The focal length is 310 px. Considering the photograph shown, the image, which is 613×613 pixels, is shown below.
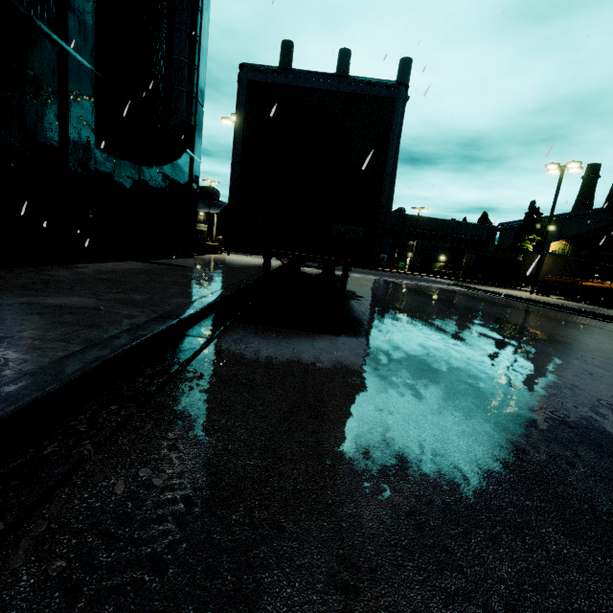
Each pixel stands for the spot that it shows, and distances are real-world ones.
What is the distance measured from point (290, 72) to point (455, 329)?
6194 mm

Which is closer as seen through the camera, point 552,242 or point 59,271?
point 59,271

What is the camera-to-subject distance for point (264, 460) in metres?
1.98

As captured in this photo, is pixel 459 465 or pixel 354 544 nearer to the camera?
pixel 354 544

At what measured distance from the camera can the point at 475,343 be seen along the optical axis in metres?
6.08

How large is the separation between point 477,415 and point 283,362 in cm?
212

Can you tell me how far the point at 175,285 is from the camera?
666 cm

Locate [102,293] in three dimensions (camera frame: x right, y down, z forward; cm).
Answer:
(-331, -21, 498)

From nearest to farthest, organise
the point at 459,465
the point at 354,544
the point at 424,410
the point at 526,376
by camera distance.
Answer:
the point at 354,544
the point at 459,465
the point at 424,410
the point at 526,376

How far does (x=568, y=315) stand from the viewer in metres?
14.2

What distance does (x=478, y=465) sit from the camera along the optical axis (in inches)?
87.1

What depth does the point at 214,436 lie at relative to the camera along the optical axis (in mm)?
2150

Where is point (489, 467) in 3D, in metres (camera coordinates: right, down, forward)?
(1.31, 1.16, 2.20)

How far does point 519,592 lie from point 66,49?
11.0 meters

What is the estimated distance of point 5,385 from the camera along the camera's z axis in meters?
1.92

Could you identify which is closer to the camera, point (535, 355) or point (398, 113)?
point (398, 113)

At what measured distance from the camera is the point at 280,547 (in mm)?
1413

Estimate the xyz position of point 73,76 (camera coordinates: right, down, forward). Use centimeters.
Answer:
(-551, -544, 724)

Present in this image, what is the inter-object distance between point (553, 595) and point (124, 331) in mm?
3652

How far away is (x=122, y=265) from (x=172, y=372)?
24.8ft

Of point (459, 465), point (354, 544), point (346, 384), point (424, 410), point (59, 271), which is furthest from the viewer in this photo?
point (59, 271)

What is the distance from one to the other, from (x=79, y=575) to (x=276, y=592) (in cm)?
77

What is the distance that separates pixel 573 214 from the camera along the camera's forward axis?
2419 inches
